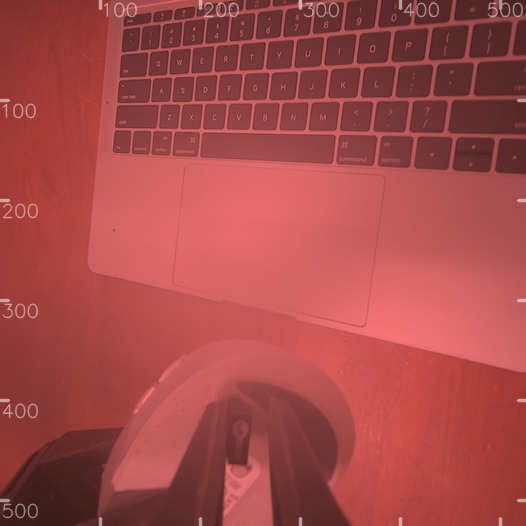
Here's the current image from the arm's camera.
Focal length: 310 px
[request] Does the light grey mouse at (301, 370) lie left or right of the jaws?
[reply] right
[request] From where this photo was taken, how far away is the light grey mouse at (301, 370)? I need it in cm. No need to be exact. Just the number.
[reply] 9
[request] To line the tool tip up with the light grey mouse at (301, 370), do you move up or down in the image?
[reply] up
